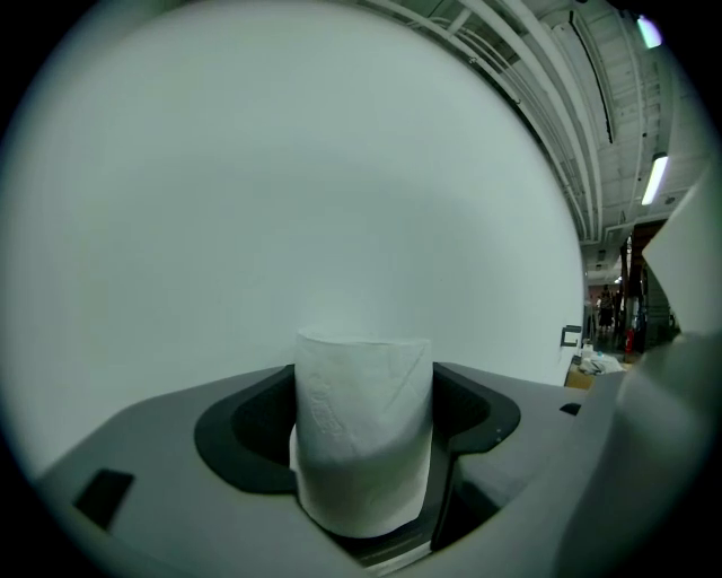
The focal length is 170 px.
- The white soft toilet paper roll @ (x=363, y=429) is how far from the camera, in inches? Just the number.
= 2.2
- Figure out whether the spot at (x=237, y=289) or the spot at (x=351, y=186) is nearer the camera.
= spot at (x=237, y=289)
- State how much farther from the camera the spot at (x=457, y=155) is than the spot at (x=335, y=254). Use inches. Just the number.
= 2.9
